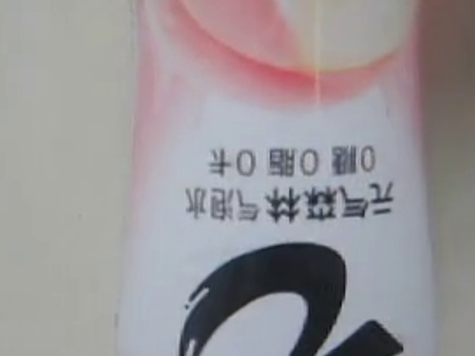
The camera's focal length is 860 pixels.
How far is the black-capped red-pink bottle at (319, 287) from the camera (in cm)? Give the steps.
Real size ≈ 5.8 cm
Edges: (123, 287), (432, 287)
Apparent size = 432 − 123 = 309 px
Depth = focal length × real size / apparent size = 860 × 5.8 / 309 = 16.1 cm
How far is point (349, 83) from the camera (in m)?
0.144
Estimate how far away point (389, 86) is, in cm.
14.9
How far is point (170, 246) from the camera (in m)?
0.154
